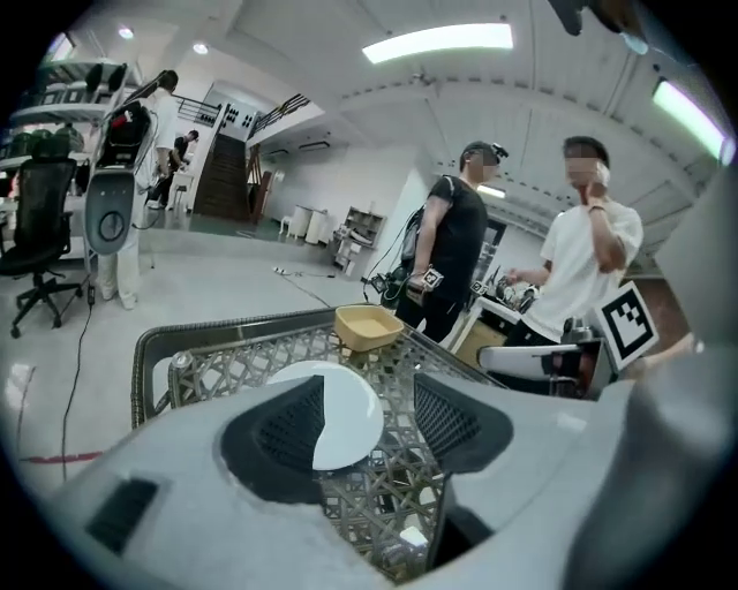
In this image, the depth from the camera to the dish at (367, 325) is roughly 0.45 metres.
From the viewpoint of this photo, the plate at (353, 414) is 0.21 metres away.
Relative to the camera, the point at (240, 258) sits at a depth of 2.14 metres.
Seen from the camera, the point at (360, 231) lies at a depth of 3.25 metres.
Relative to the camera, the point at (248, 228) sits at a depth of 2.76 metres.
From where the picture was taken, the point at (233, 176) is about 3.43 metres away.
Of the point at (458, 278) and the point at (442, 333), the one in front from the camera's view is the point at (458, 278).
